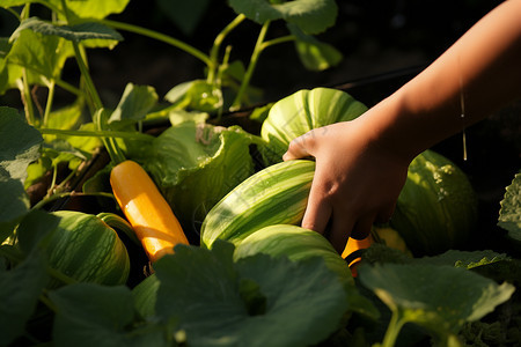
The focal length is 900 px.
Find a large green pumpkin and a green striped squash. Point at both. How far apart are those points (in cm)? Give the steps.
Large green pumpkin: at (305, 117), depth ≈ 131.0 cm
Green striped squash: at (261, 202), depth ≈ 117.0 cm
Gap across the image ≈ 13.6 cm
Depth gap = 131.0 − 117.0 = 14.0 cm
Distance = √(gap across the image² + depth gap²) = √(13.6² + 14.0²) = 19.5 cm
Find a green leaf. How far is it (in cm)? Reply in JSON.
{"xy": [433, 295], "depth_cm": 91.6}
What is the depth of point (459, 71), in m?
1.023
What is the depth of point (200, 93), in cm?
159.0
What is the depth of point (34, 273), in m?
0.888
